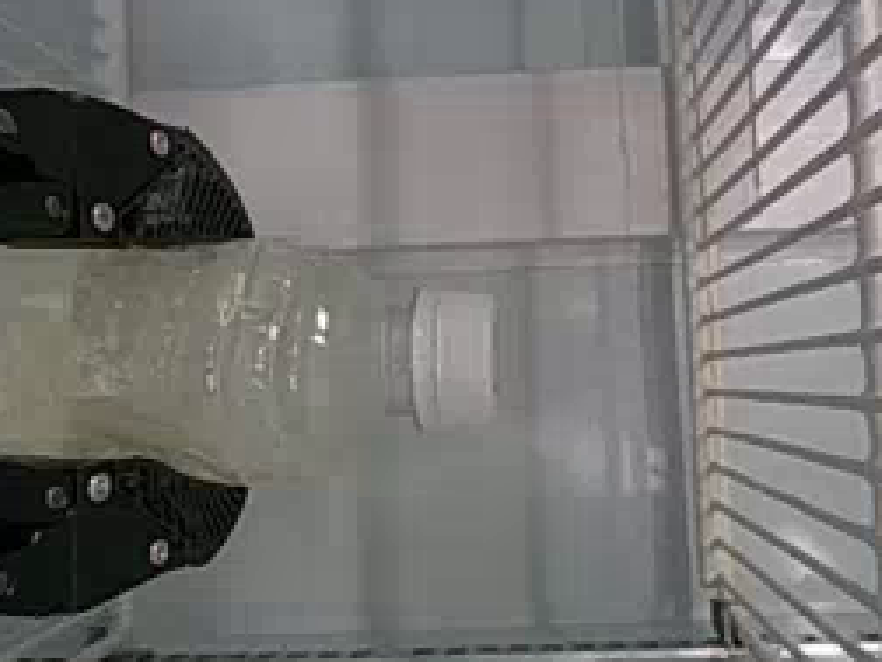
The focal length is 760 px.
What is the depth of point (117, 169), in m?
0.137
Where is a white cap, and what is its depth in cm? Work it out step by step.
Position in the image: (453, 383)
Endpoints: (453, 292), (453, 425)
Apparent size = 425 - 292 = 133 px
True size ~ 2.9 cm
Distance from the camera = focal length * true size / apparent size = 760 * 2.9 / 133 = 16.6 cm
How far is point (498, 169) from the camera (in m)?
0.371
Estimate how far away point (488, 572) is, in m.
0.375
